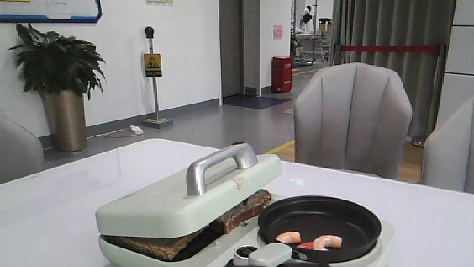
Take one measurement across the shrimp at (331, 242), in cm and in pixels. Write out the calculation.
Actual span ≈ 3.5 cm
Edge pixels: (313, 242), (341, 242)
Span in pixels = 341 - 313 = 28 px
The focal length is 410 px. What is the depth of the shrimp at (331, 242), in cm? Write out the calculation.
Depth = focal length × actual span / span in pixels = 410 × 3.5 / 28 = 51.2 cm
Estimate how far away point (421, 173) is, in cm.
126.6
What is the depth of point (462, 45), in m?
2.969
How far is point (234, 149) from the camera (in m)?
0.562
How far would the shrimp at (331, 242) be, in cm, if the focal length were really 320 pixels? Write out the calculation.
Depth = focal length × actual span / span in pixels = 320 × 3.5 / 28 = 40.0 cm
